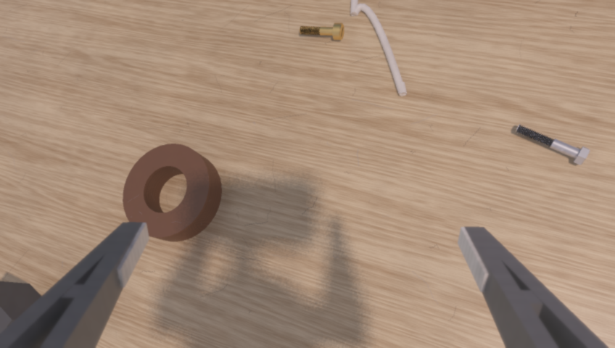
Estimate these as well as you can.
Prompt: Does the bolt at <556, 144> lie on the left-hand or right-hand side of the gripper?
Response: Right

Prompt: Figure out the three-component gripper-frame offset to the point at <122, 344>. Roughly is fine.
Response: Left by 12 centimeters, down by 19 centimeters and forward by 14 centimeters

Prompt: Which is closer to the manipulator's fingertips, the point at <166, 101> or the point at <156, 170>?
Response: The point at <156, 170>

